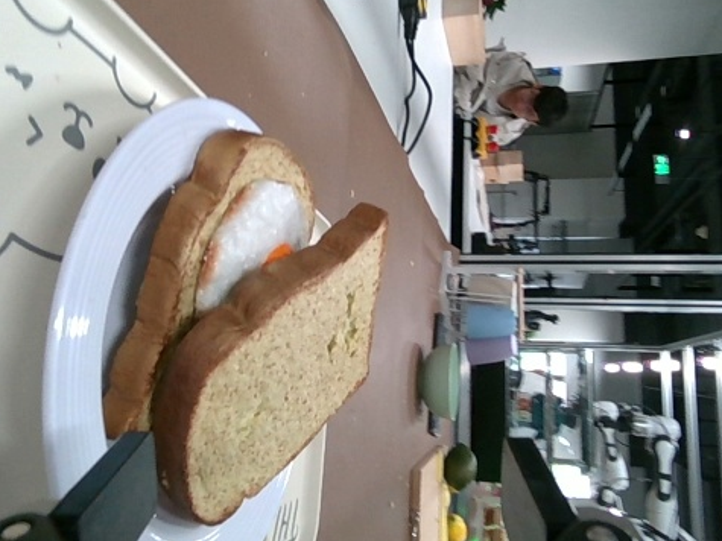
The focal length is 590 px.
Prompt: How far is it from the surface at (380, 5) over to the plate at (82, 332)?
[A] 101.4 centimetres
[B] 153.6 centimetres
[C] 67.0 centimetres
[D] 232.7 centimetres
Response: C

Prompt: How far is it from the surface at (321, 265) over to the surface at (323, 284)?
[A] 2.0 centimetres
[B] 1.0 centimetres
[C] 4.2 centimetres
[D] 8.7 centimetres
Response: B

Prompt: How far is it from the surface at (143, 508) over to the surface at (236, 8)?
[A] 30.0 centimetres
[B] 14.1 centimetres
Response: A

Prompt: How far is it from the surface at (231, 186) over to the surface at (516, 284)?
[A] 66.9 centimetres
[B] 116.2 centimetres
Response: B

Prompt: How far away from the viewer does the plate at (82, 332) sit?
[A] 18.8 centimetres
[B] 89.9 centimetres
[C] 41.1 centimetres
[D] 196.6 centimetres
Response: A

